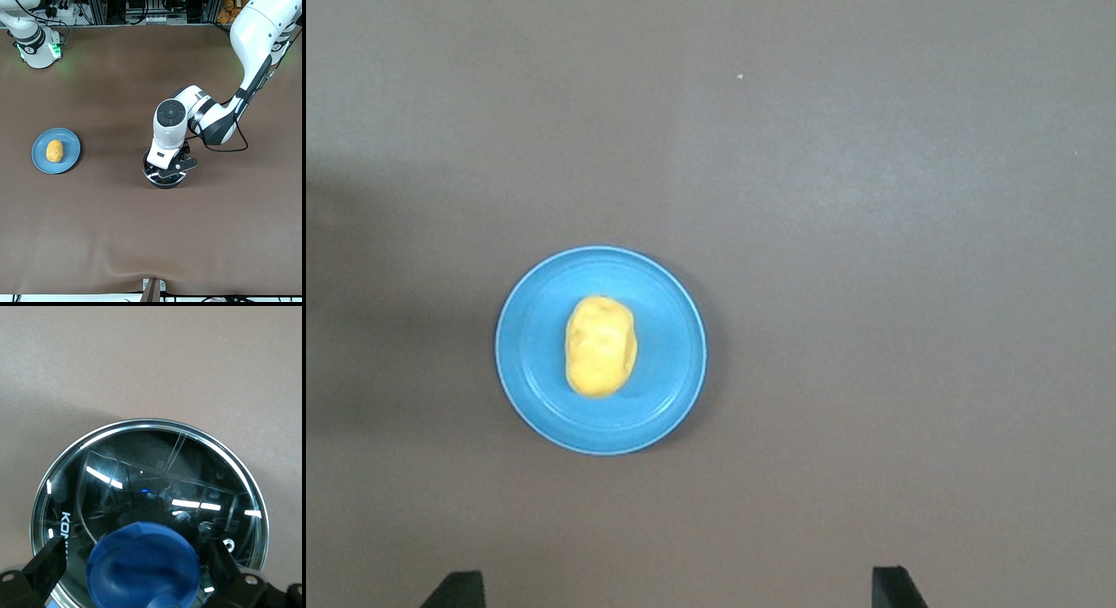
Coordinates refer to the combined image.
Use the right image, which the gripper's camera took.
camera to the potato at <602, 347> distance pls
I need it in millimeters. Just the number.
589

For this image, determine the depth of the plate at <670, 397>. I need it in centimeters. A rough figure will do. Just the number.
64

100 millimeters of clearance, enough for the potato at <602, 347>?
yes

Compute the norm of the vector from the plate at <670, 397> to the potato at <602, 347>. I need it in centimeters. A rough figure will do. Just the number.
9

